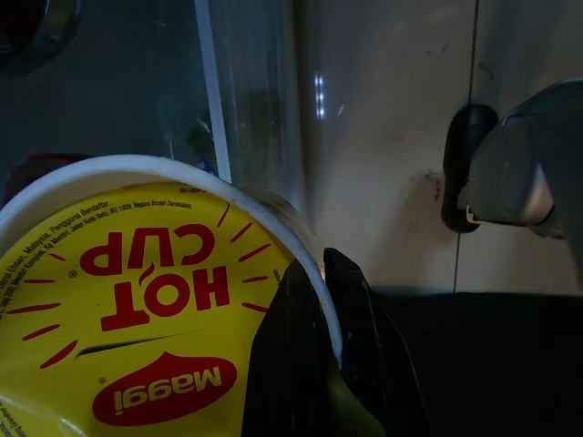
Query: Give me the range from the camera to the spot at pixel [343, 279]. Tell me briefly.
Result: It's roughly 8.4cm from the lens.
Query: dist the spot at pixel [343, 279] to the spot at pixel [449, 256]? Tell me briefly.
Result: About 59.4cm apart.
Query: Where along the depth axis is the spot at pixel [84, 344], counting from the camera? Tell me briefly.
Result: Estimated at 10.3cm.
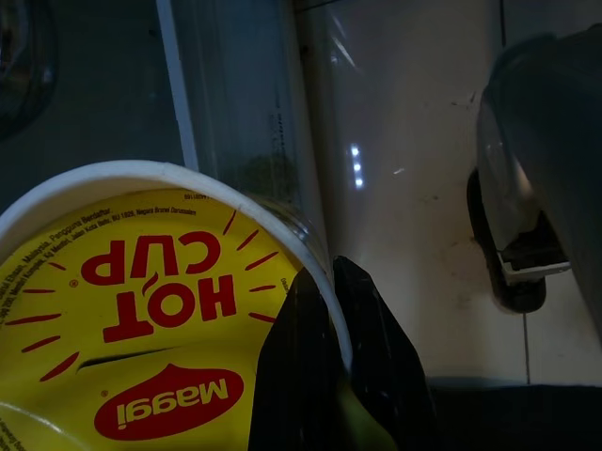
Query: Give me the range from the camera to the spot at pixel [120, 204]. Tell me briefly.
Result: It's roughly 9.0cm from the lens.
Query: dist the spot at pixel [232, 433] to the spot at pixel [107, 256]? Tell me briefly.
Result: About 6.0cm apart.
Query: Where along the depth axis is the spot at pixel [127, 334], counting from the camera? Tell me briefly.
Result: Estimated at 11.0cm.
